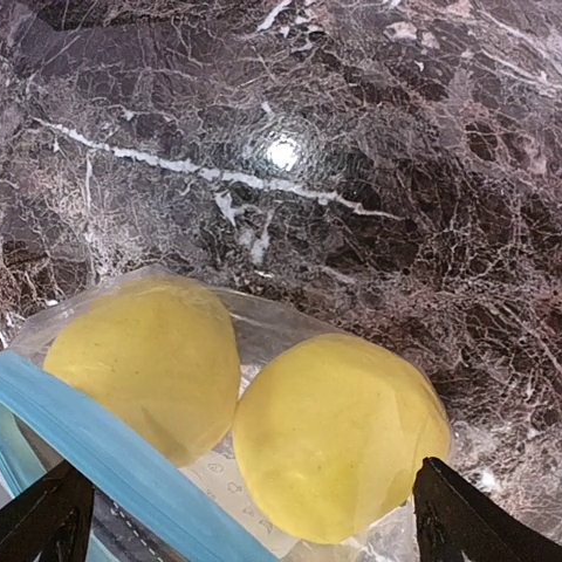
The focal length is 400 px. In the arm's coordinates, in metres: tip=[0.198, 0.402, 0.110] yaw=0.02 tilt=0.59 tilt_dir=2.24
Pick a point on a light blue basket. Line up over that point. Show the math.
Light blue basket: at (4, 389)
Spot straight below the gripper: (277, 458)
Gap right in the image: about -0.038 m
Gap up in the image: about 0.031 m
Image right, in the arm's axes = (cos(yaw), sin(yaw)) = (cos(0.02), sin(0.02)) = (1.000, 0.020)
Image up, in the arm's axes = (-sin(yaw), cos(yaw)) = (-0.020, 1.000)
Move = gap right * image right + gap up * image up = -0.038 * (1.000, 0.020) + 0.031 * (-0.020, 1.000) = (-0.039, 0.030) m
New position = tip + move = (0.198, 0.402) + (-0.039, 0.030) = (0.159, 0.432) m
Distance to move = sqrt((-0.039)^2 + 0.030^2) = 0.049 m
Lined up to begin with (within 0.02 m)? 0.049 >= 0.02, so no
